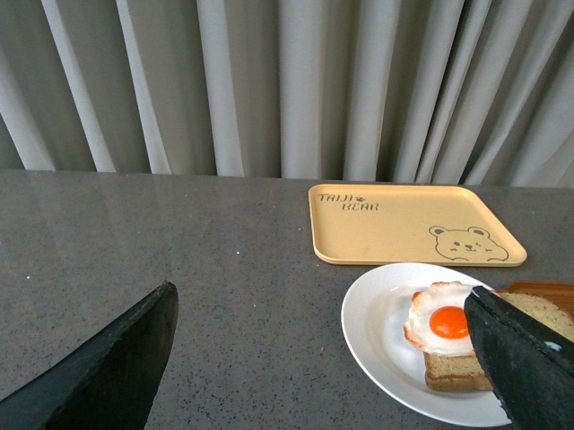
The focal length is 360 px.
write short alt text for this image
A fried egg and bread on a white plate next to a yellow bear tray on a dark speckled table.
Measure pixel (102,391) to the plate at (377,322), straight line.
Measured in 3D, the distance from pixel (102,391) to the plate at (377,322) is 14.2 inches.
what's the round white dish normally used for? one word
Serving
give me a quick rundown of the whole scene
A dark speckled tabletop sits in front of a pale pleated curtain, with most of the left side empty. On the right are a yellow tray with a bear drawing, a white plate with a fried egg and bread, and part of an orange-brown item at the edge. Two dark gripper fingers come in from the left and right.
need distance pixel (324,161) to pixel (76,27)
Pixel (324,161) and pixel (76,27) sit about 18.8 inches from each other.
